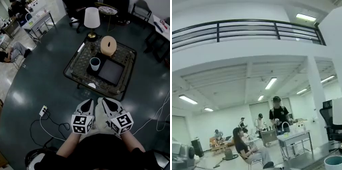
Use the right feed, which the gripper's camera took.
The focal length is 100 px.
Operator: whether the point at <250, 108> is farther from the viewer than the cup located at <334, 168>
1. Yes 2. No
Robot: 1
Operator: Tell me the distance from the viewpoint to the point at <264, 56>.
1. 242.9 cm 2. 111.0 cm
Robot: 1
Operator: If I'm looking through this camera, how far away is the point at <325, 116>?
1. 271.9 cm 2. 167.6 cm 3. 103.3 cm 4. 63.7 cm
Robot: 2
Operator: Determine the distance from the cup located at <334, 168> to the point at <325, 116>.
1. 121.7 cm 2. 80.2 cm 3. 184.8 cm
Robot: 3
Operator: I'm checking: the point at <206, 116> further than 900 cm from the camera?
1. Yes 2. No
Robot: 2
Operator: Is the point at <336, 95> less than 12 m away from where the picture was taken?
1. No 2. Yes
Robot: 2
